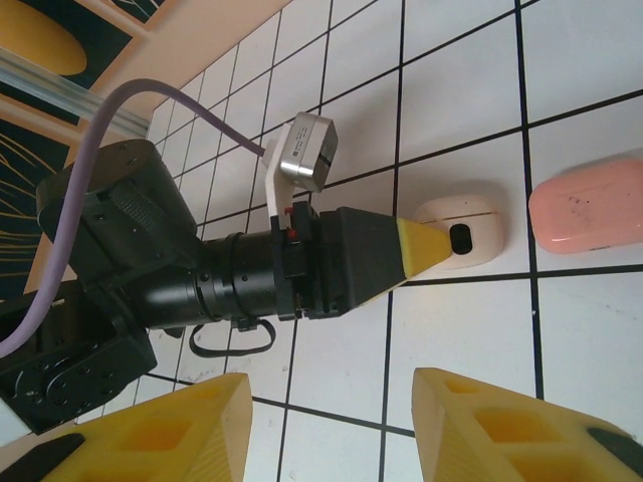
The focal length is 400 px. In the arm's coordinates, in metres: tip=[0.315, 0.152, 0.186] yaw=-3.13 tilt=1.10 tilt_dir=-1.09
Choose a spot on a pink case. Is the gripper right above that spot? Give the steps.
Pink case: pixel (589, 215)
Spot straight below the gripper: (550, 414)
Error right in the image ≈ 0.048 m
Error up in the image ≈ 0.091 m
Image right, in the arm's axes = (cos(yaw), sin(yaw)) = (cos(-3.13), sin(-3.13)) = (-1.000, -0.012)
Image up, in the arm's axes = (-sin(yaw), cos(yaw)) = (0.012, -1.000)
Move = error right * image right + error up * image up = 0.048 * (-1.000, -0.012) + 0.091 * (0.012, -1.000) = (-0.047, -0.092) m
Goal = tip + move = (0.315, 0.152) + (-0.047, -0.092) = (0.268, 0.060) m
Length of the move = sqrt((-0.047)^2 + (-0.092)^2) = 0.103 m
Lined up (within 0.02 m)? 0.103 >= 0.02, so no
